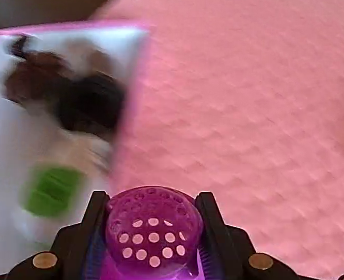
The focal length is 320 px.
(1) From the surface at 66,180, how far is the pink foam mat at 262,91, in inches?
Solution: Approx. 7.1 in
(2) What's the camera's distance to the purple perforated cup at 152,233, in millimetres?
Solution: Approx. 98 mm
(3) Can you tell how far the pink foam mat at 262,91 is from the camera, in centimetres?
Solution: Approx. 26.9 cm
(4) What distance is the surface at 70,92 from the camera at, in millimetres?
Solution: Approx. 217 mm
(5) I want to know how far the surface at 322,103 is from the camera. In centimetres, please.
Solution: Approx. 25.5 cm
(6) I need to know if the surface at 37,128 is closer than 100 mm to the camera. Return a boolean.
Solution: False
